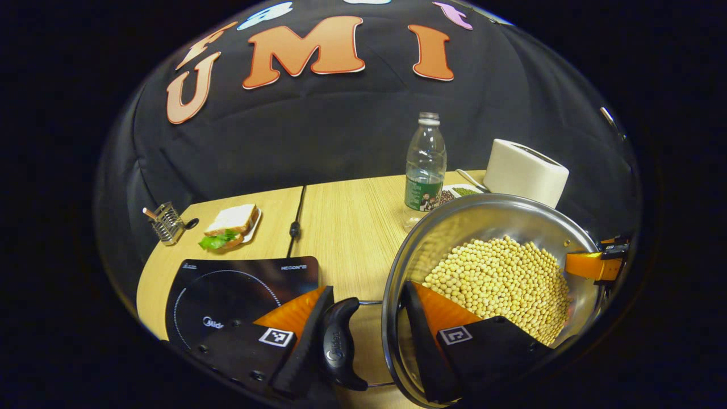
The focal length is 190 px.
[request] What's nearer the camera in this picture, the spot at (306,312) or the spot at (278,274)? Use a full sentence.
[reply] Of the spot at (306,312) and the spot at (278,274), the lower depth value goes to the spot at (306,312).
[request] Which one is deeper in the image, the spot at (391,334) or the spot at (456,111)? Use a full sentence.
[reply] Of the spot at (456,111) and the spot at (391,334), the camera is farther from the spot at (456,111).
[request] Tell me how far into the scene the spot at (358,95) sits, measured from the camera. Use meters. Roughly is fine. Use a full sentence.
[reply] The z-distance from the camera to the spot at (358,95) is 0.37 m.
